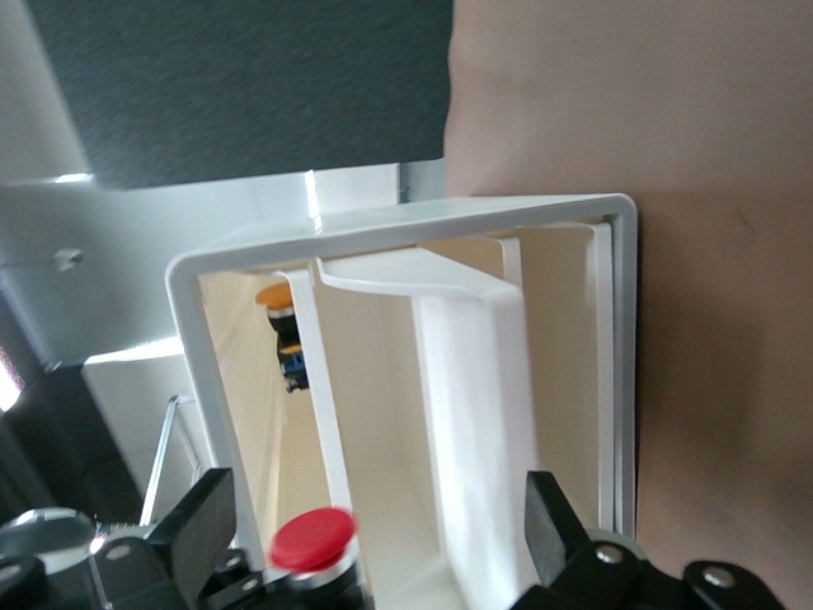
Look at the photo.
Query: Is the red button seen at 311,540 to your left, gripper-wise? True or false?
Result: true
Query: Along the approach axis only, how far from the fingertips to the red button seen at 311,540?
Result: 6 centimetres
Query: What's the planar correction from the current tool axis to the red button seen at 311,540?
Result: left by 3 centimetres, then down by 5 centimetres
